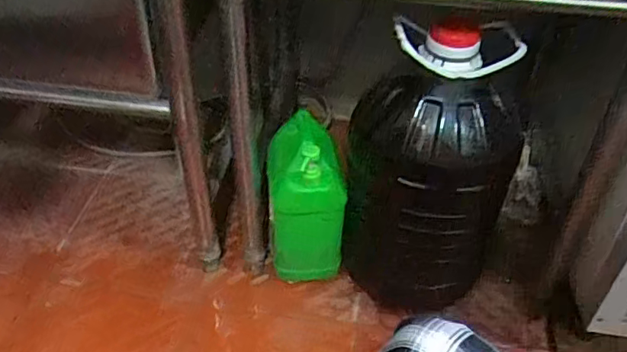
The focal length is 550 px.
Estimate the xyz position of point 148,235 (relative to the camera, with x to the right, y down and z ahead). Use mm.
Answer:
(-333, 121, 1109)

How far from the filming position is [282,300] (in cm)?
102.5

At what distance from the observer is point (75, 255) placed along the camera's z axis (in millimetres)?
1067

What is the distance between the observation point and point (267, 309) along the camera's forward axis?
1003mm

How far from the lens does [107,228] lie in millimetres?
1126

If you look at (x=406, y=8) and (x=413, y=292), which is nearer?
(x=406, y=8)

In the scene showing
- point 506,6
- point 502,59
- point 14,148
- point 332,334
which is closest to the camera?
point 506,6

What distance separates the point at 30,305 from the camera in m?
1.00

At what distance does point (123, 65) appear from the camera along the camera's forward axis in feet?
2.64

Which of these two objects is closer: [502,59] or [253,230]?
[502,59]

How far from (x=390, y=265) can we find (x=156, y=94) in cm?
50.9

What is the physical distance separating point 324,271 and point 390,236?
5.99 inches

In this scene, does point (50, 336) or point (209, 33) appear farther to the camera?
point (50, 336)

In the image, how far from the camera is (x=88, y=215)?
114.8cm

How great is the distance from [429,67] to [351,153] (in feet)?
0.64

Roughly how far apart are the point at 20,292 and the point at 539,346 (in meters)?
0.94

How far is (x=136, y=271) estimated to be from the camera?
1061mm

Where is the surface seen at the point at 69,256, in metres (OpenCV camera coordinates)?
(-0.471, 0.156, 1.064)

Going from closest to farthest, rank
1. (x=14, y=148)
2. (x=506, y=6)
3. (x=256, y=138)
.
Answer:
(x=506, y=6) < (x=256, y=138) < (x=14, y=148)

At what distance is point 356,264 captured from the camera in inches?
40.41

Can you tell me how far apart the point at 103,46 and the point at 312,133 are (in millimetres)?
333

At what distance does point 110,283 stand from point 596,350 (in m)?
0.88

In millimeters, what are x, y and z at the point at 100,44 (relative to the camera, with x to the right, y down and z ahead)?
(-307, -190, 794)
